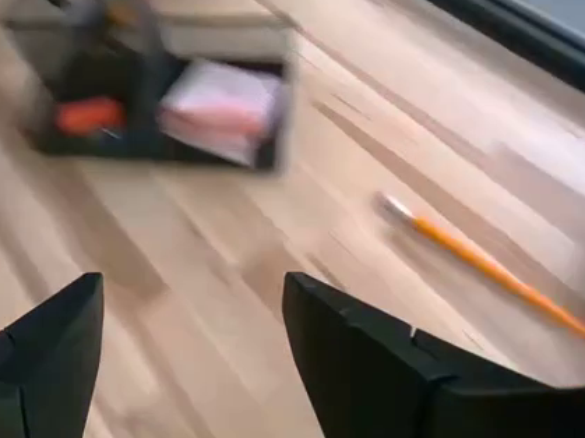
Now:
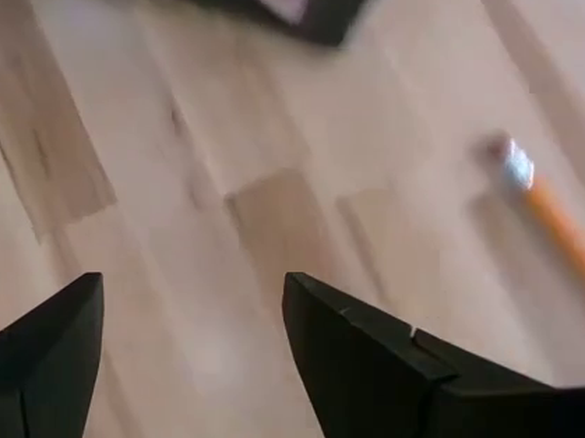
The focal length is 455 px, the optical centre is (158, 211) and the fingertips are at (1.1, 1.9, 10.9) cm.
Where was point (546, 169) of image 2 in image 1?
[419, 208]
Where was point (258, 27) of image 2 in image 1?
[230, 171]
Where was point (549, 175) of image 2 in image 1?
[422, 211]
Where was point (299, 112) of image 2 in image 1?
[268, 211]
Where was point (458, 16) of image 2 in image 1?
[336, 142]
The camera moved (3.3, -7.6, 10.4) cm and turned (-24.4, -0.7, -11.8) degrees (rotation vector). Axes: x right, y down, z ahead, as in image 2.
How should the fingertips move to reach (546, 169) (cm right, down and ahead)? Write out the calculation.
Match in image 1: (419, 208)
Lens distortion: small
With the camera's turn undone = (419, 208) rotated by (24.4, 0.7, 11.8) degrees = (461, 64)
Parallax in y = 64 - 169 = -105 px
Pixels from centre = 64 - 211 = -147 px
Depth = (focal length * move down - pixels from centre * move ahead) / parallax = (455 * (-7.6) - (-147) * 10.4) / (-105) = (-3458 - (-1528.8)) / (-105) = -1929.2 / (-105) = 18.4 cm
Right of the camera ~ 15.9 cm
Down from the camera ~ -1.7 cm
From the fingertips = (right, down, depth) - fingertips = (15.9, -1.7, 18.4) - (1.1, 1.9, 10.9) = (14.8, -3.6, 7.5) cm
Between the fingers? no
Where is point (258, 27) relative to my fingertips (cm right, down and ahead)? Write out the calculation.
Match in image 1: (230, 171)
Lens distortion: small
With the camera's turn undone = (230, 171) rotated by (24.4, 0.7, 11.8) degrees = (275, -25)
Parallax in y = -25 - 27 = -52 px
Pixels from centre = -25 - 211 = -236 px
Depth = (focal length * move down - pixels from centre * move ahead) / parallax = (455 * (-7.6) - (-236) * 10.4) / (-52) = (-3458 - (-2454.4)) / (-52) = -1003.6 / (-52) = 19.3 cm
Right of the camera = (x - centre x) * depth / focal length = (258 - 158) * 19.3 / 455 = 4.2 cm
Down from the camera = (y - centre y) * depth / focal length = (27 - 211) * 19.3 / 455 = -7.8 cm
From the fingertips = (right, down, depth) - fingertips = (4.2, -7.8, 19.3) - (1.1, 1.9, 10.9) = (3.1, -9.7, 8.4) cm
Between the fingers? no
